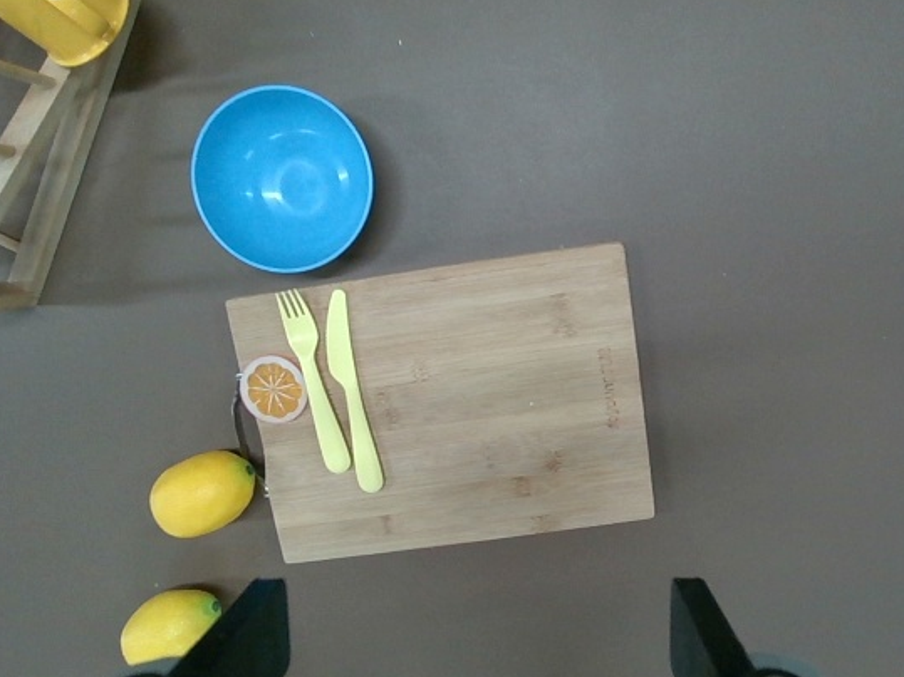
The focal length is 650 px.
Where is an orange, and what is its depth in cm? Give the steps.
Location: (272, 382)
Edges: (240, 389), (306, 389)
Span in pixels = 306 - 240 = 66 px
Actual span ≈ 5.6 cm
Distance from the camera = focal length * actual span / span in pixels = 650 * 5.6 / 66 = 55.2 cm
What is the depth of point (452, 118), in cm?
52.2
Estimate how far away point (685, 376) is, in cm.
55.4
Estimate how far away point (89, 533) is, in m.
0.584
